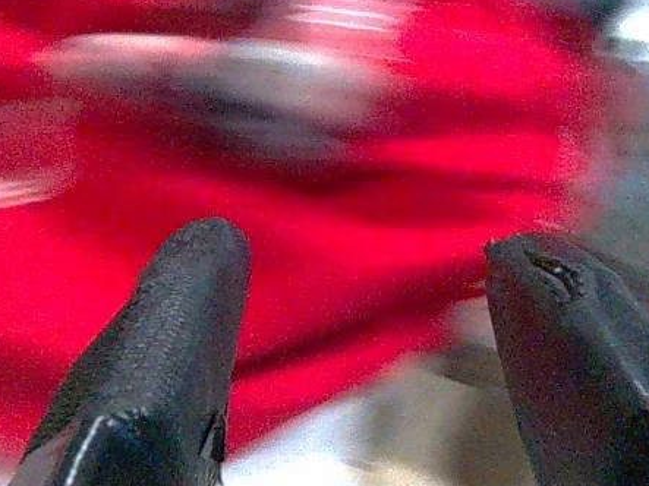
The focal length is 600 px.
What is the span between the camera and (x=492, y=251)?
0.316 ft

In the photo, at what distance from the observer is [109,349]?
64 millimetres

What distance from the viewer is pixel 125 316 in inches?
2.69

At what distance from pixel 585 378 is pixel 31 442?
0.197 feet

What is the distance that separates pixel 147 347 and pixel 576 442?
51 millimetres

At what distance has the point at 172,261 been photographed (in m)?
0.08

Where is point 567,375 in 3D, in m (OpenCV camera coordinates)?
(0.029, 0.016, 0.073)

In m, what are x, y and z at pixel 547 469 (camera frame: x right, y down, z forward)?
(0.029, 0.030, 0.080)

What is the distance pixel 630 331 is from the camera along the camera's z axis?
0.223 feet

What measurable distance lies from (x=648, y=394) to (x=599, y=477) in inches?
0.51

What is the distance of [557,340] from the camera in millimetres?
75

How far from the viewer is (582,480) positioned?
0.07 meters

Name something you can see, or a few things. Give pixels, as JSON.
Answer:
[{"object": "blurred garment", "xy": [356, 189]}]

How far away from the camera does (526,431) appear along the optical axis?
8.6 centimetres
